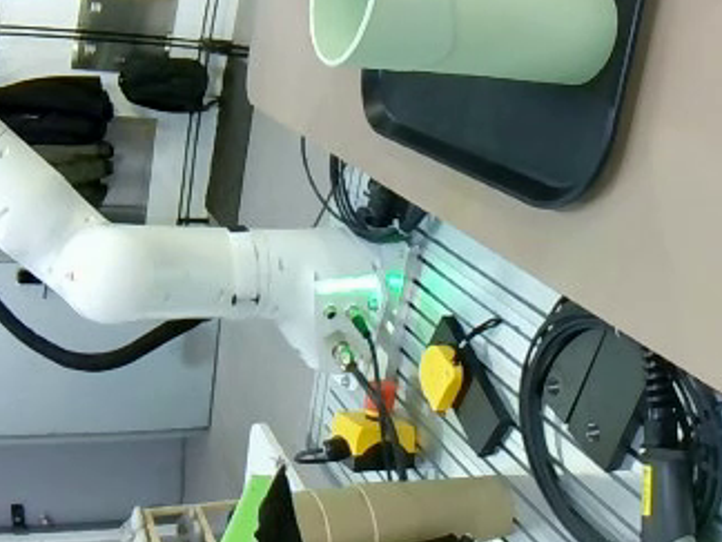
[INFO] range to the tray at (549, 139): 49.5 cm
[INFO] the spot at (172, 395) depth beyond the spot at (348, 507): 391.6 cm
[INFO] camera range to the spot at (110, 7): 393.1 cm
[INFO] the spot at (14, 235) distance to camera: 86.1 cm
[INFO] proximity winner the spot at (1, 449) vs the spot at (562, 469): the spot at (562, 469)
